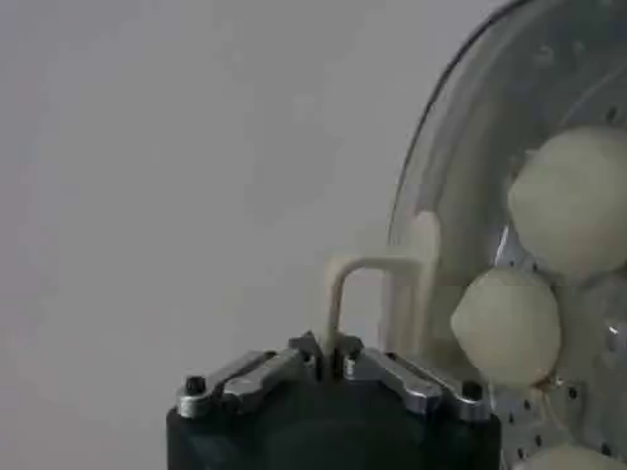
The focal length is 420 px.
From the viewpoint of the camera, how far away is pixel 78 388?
1.791 ft

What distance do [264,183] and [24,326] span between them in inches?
14.35

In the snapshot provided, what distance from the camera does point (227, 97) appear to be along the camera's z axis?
0.502m

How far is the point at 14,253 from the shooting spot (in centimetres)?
51.9

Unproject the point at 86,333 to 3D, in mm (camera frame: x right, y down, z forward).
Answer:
(-296, 129, 536)

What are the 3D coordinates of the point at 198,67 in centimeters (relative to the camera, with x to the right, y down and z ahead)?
(-13.7, -20.0, 49.6)

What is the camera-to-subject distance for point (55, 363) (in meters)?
0.541

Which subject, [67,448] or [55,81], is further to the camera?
[67,448]

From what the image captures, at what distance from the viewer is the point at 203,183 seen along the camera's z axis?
0.516 meters

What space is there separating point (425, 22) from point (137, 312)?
0.503 meters

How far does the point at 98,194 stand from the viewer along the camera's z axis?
1.681ft

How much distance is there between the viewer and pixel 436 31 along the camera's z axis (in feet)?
1.639

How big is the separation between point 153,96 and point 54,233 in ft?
0.697

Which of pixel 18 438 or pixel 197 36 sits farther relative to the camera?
pixel 18 438

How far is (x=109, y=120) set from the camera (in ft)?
1.641

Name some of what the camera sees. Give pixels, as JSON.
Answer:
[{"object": "buns", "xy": [585, 198]}]

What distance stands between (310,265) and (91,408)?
35.2 centimetres
